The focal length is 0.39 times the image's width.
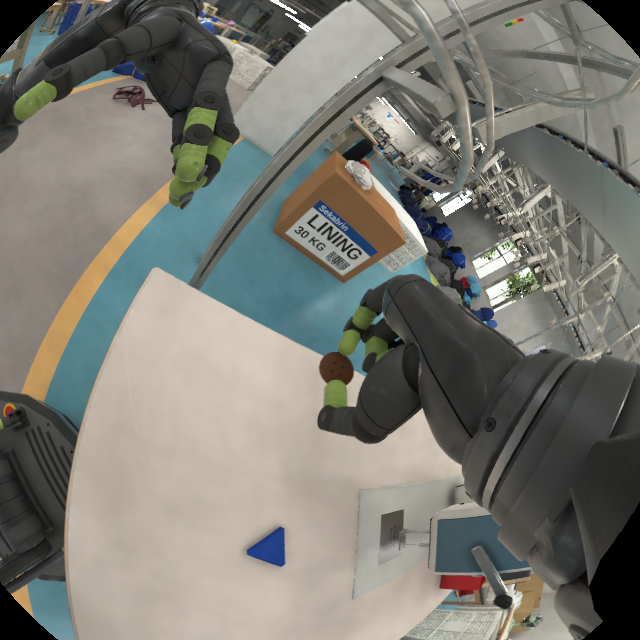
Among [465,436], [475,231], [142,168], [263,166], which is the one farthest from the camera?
[475,231]

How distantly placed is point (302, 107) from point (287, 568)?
106.91 inches

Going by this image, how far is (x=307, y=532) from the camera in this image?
0.208 metres

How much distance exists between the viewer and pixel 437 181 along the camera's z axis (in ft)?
22.256

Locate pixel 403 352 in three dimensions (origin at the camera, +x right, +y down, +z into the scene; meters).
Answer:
(0.034, 0.013, 0.098)

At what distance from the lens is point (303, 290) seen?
1622mm

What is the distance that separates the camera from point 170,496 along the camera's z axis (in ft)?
0.474

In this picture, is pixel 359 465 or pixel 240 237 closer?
pixel 359 465

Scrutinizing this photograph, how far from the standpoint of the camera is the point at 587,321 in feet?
11.121

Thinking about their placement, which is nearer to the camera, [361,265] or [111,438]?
[111,438]

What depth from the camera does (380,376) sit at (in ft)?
0.327

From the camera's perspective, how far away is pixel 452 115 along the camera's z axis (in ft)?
10.710

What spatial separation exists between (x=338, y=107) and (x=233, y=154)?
6.153 feet

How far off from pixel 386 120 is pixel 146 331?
17.936 metres

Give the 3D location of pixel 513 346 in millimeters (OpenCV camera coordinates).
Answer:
(67, 9, 68)

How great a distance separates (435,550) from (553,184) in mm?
3385

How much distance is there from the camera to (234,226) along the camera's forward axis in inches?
23.17

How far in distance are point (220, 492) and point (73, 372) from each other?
33.52 inches

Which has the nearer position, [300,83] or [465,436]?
[465,436]

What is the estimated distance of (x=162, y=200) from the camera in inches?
42.46

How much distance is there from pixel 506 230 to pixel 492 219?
4.205 feet

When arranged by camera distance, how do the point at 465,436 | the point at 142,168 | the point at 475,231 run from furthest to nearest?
the point at 475,231
the point at 142,168
the point at 465,436

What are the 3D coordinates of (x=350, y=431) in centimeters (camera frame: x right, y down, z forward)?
(1.6, 6.0, 12.4)
